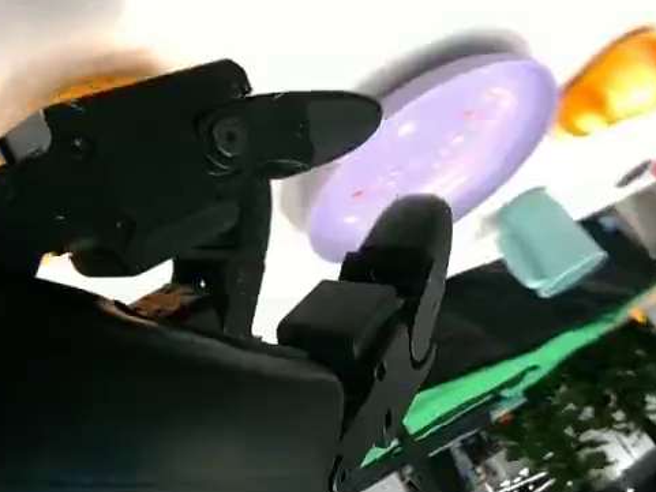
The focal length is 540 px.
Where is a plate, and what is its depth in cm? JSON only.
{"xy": [443, 147], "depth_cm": 38.0}
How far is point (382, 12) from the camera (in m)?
0.25
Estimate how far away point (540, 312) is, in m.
1.07
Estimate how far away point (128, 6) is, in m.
0.19
